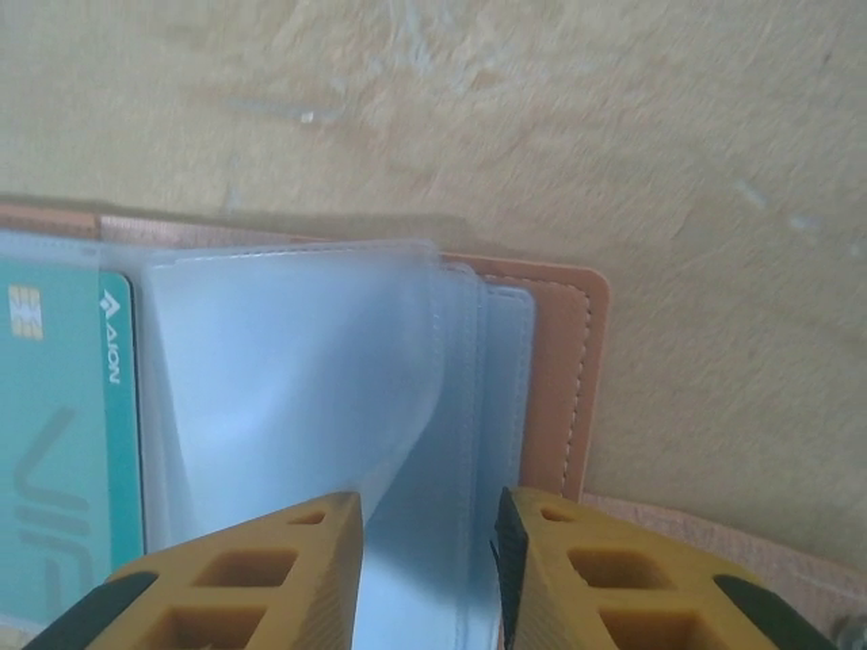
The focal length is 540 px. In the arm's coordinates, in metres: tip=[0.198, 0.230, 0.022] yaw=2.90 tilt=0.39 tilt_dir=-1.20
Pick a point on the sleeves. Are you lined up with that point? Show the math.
Sleeves: at (428, 522)
Where the gripper would land: (443, 494)
Error right in the picture ≈ -0.004 m
Error up in the picture ≈ -0.006 m
Picture right, in the arm's axes = (cos(yaw), sin(yaw)) = (cos(2.90), sin(2.90)) = (-0.971, 0.239)
Picture up, in the arm's axes = (-sin(yaw), cos(yaw)) = (-0.239, -0.971)
Move = error right × picture right + error up × picture up = -0.004 × (-0.971, 0.239) + (-0.006) × (-0.239, -0.971) = (0.005, 0.005) m
Goal = tip + move = (0.198, 0.230) + (0.005, 0.005) = (0.203, 0.235) m
Length of the move = √(0.005² + 0.005²) = 0.007 m
Lined up (within 0.02 m)? 0.007 < 0.02, so yes
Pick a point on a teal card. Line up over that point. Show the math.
Teal card: at (54, 447)
Where the gripper would land: (443, 494)
Error right in the picture ≈ -0.090 m
Error up in the picture ≈ 0.002 m
Picture right, in the arm's axes = (cos(yaw), sin(yaw)) = (cos(2.90), sin(2.90)) = (-0.971, 0.239)
Picture up, in the arm's axes = (-sin(yaw), cos(yaw)) = (-0.239, -0.971)
Move = error right × picture right + error up × picture up = -0.090 × (-0.971, 0.239) + 0.002 × (-0.239, -0.971) = (0.087, -0.023) m
Goal = tip + move = (0.198, 0.230) + (0.087, -0.023) = (0.285, 0.207) m
Length of the move = √(0.087² + (-0.023)²) = 0.090 m
Lined up already (within 0.02 m)? 0.090 ≥ 0.02, so no
